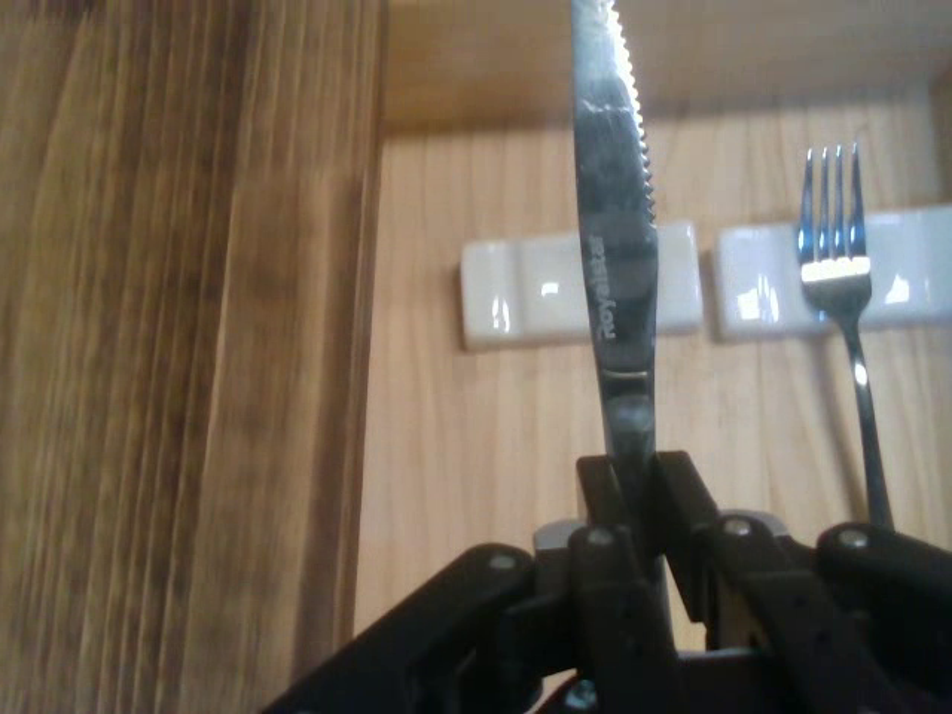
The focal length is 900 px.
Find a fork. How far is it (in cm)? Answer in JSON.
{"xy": [835, 261], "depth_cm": 36.7}
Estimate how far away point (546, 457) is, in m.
0.385
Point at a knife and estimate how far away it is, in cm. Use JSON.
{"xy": [613, 179], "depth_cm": 16.7}
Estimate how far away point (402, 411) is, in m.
0.399
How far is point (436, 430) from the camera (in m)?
0.395
